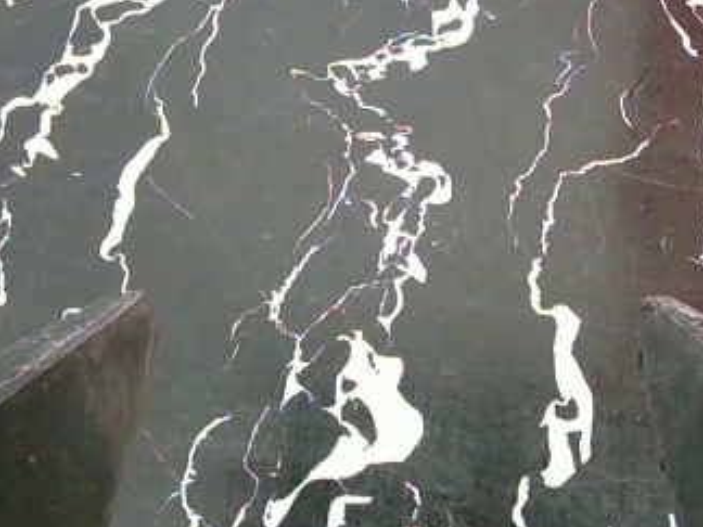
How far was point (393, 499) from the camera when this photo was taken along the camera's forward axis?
22.4 centimetres

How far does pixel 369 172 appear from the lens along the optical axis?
27.5 centimetres

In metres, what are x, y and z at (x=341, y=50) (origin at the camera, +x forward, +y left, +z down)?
(0.302, 0.003, -0.077)

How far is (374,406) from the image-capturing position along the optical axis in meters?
0.237

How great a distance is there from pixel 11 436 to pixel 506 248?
179mm

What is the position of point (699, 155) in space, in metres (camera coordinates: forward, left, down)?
(0.267, -0.113, -0.035)

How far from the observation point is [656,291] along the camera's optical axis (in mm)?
245

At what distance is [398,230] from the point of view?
0.263m

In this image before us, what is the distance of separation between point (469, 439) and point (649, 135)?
119 millimetres

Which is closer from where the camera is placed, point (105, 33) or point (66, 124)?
point (66, 124)

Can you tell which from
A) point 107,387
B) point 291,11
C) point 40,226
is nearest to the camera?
point 107,387

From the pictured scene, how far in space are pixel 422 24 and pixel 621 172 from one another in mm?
93

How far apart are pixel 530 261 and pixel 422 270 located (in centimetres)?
3.3

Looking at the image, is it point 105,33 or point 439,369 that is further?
point 105,33

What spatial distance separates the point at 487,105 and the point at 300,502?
143 mm

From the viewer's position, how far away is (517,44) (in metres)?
0.297

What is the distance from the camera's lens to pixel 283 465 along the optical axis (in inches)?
9.11

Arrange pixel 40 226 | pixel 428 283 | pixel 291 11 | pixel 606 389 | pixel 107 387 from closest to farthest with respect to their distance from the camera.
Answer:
pixel 107 387, pixel 606 389, pixel 428 283, pixel 40 226, pixel 291 11

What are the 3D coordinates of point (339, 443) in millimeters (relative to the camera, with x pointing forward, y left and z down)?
(232, 3, 48)

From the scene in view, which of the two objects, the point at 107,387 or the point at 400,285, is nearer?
the point at 107,387

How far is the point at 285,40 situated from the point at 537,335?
144 mm

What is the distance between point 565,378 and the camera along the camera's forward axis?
23.5cm

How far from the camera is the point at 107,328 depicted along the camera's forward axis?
0.434 ft
